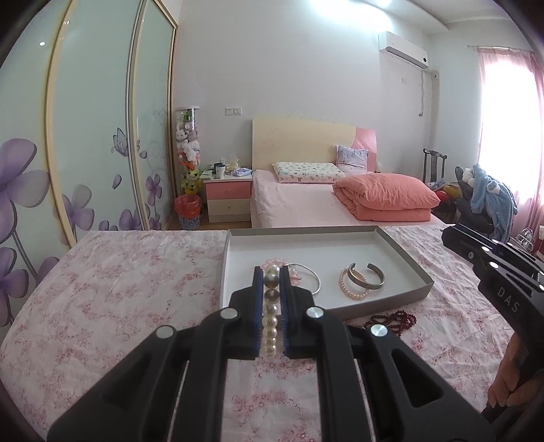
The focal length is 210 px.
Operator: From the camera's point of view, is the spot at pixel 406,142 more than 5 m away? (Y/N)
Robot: N
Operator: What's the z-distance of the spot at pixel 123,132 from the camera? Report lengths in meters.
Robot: About 1.04 m.
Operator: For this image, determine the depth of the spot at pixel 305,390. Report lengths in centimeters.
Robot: Close to 16 cm.
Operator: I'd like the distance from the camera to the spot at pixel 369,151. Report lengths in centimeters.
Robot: The spot at pixel 369,151 sits about 219 cm away.
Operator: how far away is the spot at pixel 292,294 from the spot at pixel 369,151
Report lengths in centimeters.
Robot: Straight line: 254 cm.
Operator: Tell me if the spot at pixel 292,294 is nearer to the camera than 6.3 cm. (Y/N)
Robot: N
